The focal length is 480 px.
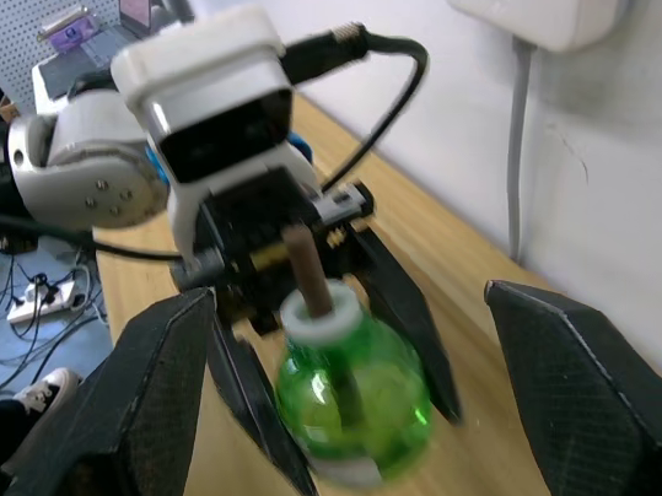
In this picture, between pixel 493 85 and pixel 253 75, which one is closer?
pixel 253 75

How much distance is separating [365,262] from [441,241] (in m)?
0.200

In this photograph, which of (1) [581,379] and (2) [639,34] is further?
(2) [639,34]

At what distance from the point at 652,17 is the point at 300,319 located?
0.688 feet

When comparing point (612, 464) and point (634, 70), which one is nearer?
point (612, 464)

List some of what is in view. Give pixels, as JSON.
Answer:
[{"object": "bottle", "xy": [350, 406]}]

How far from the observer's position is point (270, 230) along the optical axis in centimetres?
15.8

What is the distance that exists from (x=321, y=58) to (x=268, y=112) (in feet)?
0.112

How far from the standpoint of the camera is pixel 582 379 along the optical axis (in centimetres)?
7.1

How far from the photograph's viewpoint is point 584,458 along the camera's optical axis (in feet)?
0.230

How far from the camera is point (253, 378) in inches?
6.20

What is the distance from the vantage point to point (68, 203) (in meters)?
0.228

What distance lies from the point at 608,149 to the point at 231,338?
0.741ft

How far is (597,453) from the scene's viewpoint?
2.64 inches

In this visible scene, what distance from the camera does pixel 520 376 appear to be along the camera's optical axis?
0.301 ft

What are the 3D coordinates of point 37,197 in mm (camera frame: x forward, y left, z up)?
(222, 140, 24)

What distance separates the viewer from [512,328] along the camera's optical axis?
0.094 m

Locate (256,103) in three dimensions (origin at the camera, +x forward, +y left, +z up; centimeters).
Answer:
(14.2, 2.2, 4.3)
